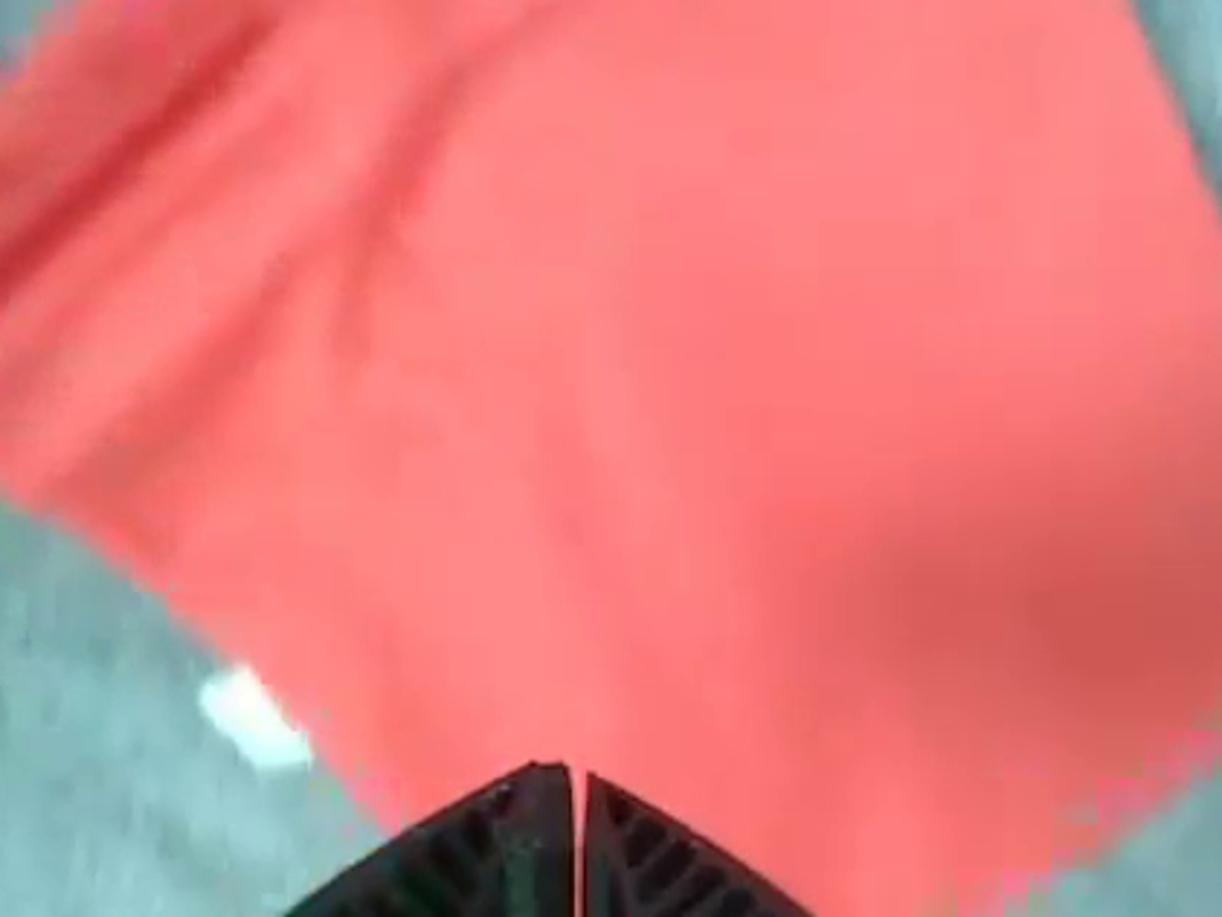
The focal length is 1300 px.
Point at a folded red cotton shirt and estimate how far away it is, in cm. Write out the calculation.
Position in the image: (663, 390)
Endpoints: (248, 666), (1132, 12)
Size in the image = sqrt((1132 - 248)^2 + (666 - 12)^2) = 1100 px
True size: about 15.9 cm
Distance from the camera = focal length * true size / size in the image = 1300 * 15.9 / 1100 = 18.8 cm
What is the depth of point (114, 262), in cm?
18.4
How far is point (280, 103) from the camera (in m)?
0.18
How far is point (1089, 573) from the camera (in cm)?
20.5
